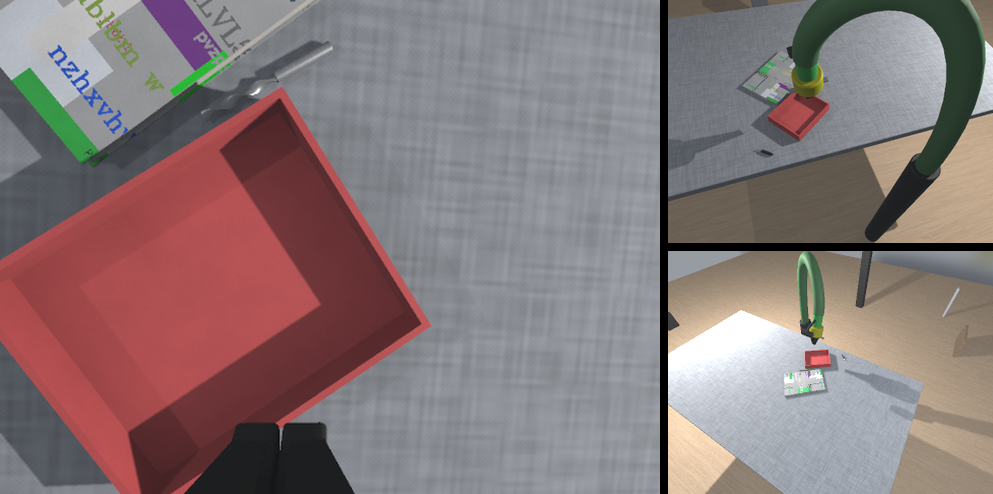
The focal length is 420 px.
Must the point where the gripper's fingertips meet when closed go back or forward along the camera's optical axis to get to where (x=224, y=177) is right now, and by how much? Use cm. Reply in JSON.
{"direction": "forward", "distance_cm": 10.0}

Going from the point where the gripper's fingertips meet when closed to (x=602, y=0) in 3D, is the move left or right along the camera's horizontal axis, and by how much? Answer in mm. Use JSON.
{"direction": "right", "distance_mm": 163}

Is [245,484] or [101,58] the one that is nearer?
[245,484]

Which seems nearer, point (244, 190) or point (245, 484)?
point (245, 484)

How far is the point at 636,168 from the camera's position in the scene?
0.243 metres

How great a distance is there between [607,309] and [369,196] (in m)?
0.156

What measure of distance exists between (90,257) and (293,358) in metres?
0.112

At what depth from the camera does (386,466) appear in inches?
9.33

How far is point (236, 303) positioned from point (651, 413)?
255 millimetres

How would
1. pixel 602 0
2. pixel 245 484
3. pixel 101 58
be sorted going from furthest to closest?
pixel 602 0 → pixel 101 58 → pixel 245 484

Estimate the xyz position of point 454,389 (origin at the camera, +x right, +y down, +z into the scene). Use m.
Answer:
(0.070, 0.080, 0.239)

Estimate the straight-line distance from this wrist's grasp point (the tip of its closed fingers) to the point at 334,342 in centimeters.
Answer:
11.4

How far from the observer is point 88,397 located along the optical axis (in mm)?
204

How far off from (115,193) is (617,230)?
0.872ft

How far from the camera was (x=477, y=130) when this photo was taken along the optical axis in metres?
0.230

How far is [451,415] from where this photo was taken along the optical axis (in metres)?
0.240

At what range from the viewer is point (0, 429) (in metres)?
0.211

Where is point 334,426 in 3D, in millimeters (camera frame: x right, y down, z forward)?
(2, 98, 232)

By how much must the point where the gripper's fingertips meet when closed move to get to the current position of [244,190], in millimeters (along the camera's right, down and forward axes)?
(-31, -83, 102)

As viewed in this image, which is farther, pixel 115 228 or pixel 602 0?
pixel 602 0

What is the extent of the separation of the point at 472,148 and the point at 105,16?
190mm

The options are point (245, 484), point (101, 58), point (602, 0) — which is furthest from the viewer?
point (602, 0)

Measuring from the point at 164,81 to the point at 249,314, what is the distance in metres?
0.120

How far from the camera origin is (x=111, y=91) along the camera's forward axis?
0.195m

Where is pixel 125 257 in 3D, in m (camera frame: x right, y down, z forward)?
(-0.101, 0.005, 0.210)

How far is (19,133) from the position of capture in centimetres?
20.3

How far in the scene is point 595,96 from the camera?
0.237 metres
